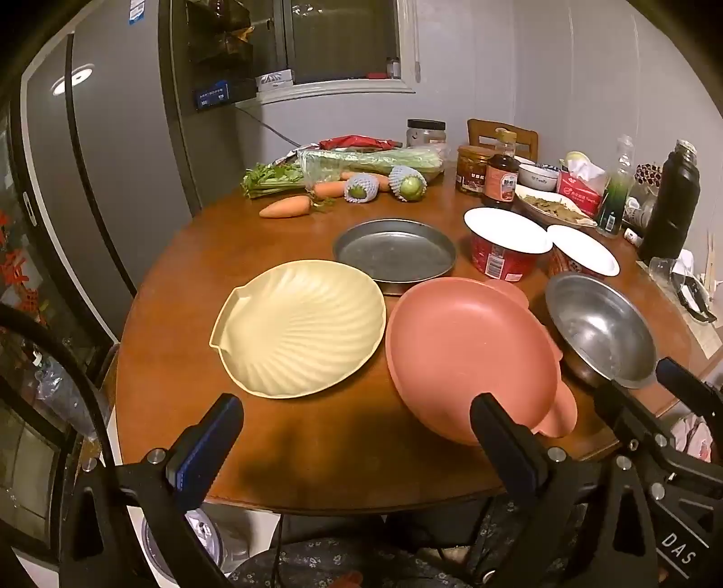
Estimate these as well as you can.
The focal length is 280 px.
The depth of the point at (538,198) is 446 millimeters.
Measured in 3D, the distance from the point at (196,289) to the point at (537,256) is 391 millimeters.
A straight line from the point at (204,243) to the point at (193,130) would be 728 millimeters long.
The point at (261,166) has a depth from the camera of 474 millimeters.
Of the pair the point at (196,289) and the point at (193,130), the one farther out is the point at (193,130).
